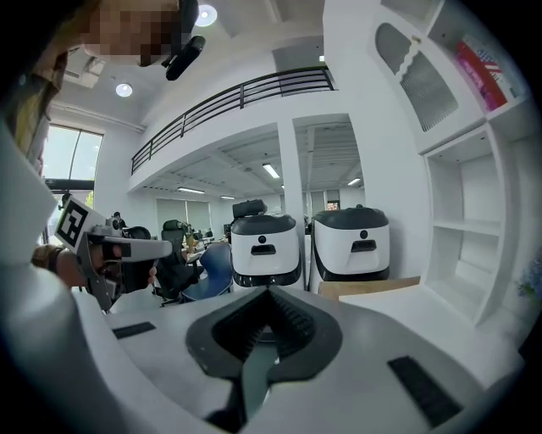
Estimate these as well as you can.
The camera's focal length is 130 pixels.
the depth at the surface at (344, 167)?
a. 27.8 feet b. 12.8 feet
b
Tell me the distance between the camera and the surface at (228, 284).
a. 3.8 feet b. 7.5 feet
a
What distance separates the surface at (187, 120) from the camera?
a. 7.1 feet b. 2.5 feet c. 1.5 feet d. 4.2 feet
a
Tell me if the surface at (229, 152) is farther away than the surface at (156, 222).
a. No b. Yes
a
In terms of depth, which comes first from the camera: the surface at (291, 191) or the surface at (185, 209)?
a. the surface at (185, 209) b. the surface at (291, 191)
b
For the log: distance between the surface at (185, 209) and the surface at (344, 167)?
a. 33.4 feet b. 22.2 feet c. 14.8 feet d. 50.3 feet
b
